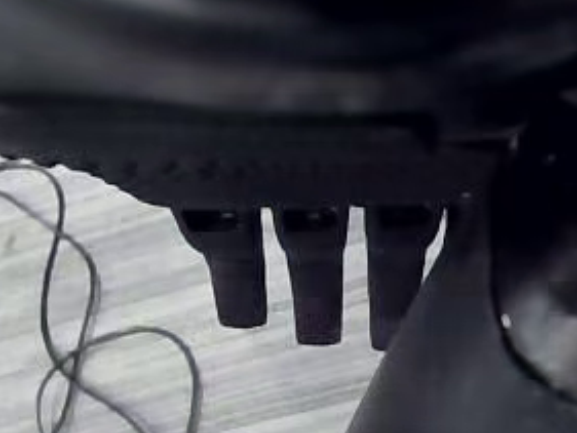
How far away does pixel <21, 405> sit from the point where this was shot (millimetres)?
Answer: about 717 millimetres
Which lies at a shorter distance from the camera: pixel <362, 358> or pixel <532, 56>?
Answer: pixel <532, 56>
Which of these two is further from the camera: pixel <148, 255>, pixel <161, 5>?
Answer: pixel <148, 255>
